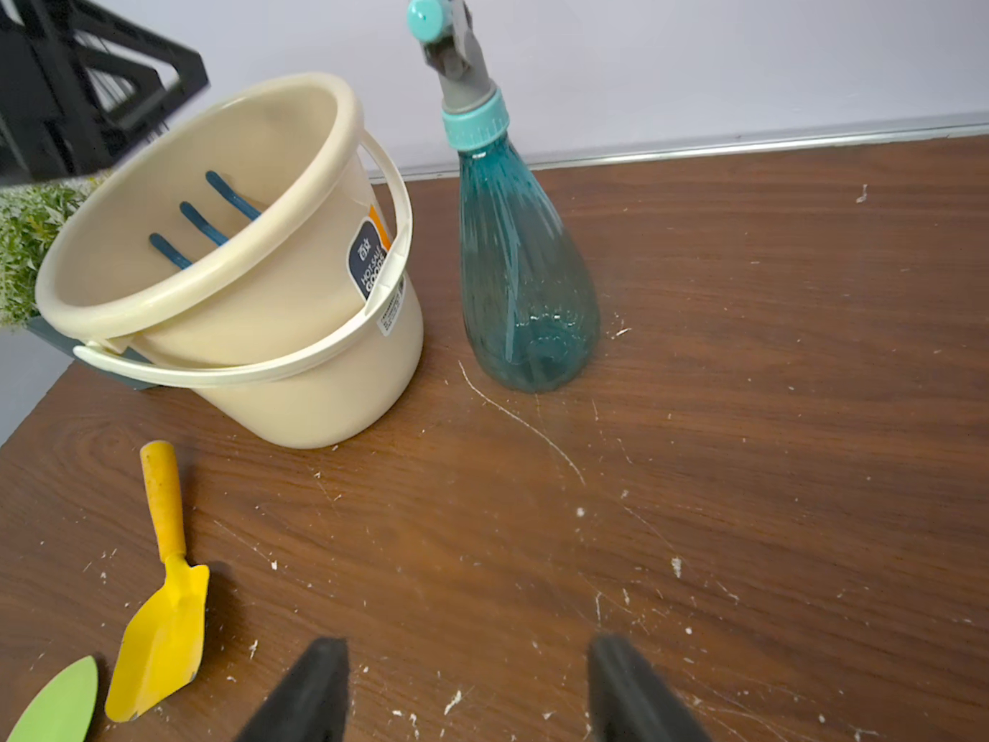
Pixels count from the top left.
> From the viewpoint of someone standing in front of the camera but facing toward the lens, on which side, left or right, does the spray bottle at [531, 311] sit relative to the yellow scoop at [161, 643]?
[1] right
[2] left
2
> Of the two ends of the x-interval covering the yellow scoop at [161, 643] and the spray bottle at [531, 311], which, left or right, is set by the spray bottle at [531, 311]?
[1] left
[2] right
2
